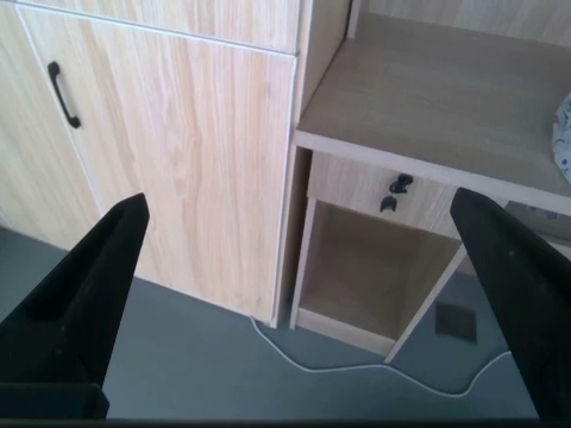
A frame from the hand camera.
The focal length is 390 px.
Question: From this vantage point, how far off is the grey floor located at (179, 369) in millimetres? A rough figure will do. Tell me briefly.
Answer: It's 994 mm away.

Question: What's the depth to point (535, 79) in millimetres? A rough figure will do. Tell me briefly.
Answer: It's 708 mm away.

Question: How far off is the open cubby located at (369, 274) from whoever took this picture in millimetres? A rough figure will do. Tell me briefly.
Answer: 1075 mm.

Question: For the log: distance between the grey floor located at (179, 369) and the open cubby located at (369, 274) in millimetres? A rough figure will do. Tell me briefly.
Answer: It's about 563 mm.

